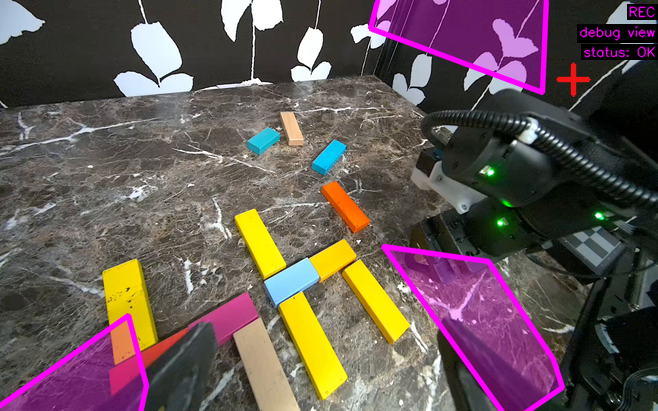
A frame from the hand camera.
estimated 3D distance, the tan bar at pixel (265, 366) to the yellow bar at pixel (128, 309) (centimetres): 13.9
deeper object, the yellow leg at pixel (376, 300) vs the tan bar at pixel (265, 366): yellow leg
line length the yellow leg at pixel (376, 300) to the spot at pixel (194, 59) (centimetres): 56.9
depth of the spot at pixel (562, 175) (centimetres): 16.0
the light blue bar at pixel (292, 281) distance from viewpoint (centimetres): 26.9
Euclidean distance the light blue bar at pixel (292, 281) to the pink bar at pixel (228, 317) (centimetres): 7.3
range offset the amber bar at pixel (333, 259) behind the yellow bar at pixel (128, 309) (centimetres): 8.0
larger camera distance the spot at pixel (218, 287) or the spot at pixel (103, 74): spot at pixel (103, 74)
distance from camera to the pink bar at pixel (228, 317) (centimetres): 23.3
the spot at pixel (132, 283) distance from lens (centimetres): 23.3
